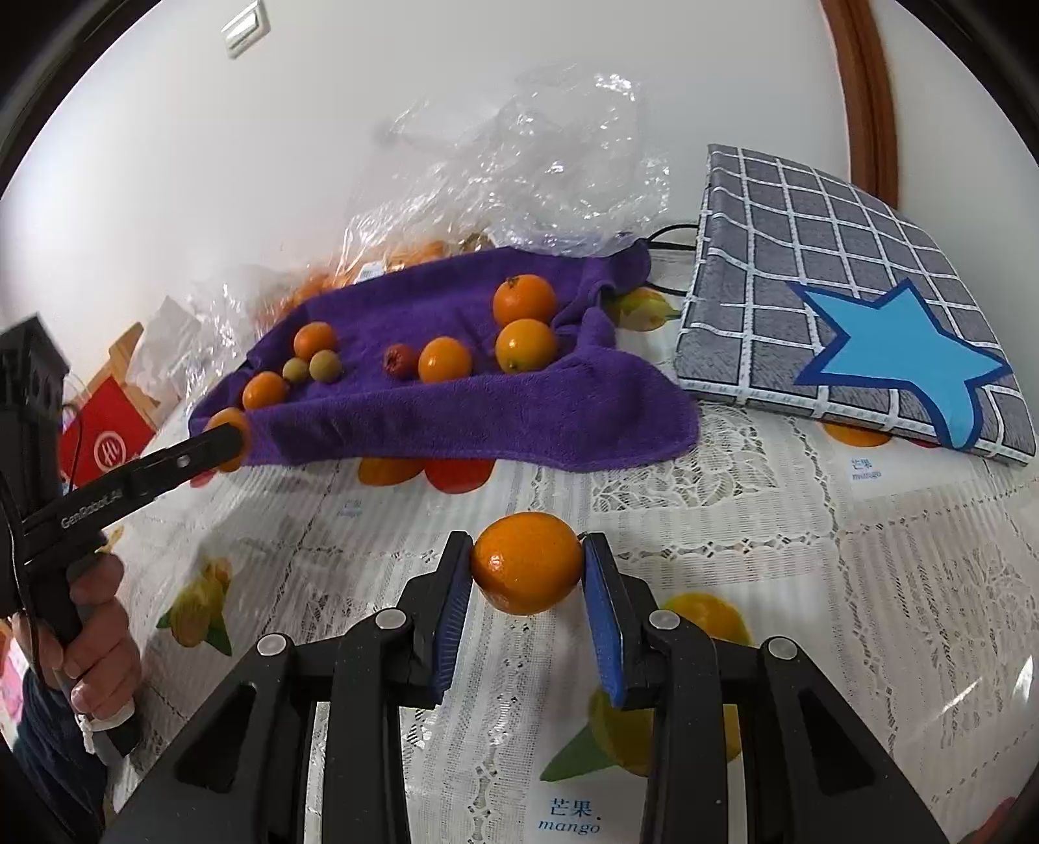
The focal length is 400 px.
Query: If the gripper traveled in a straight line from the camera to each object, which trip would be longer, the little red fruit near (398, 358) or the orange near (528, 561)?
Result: The little red fruit.
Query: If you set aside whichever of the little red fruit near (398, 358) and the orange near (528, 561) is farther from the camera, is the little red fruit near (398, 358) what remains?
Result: No.
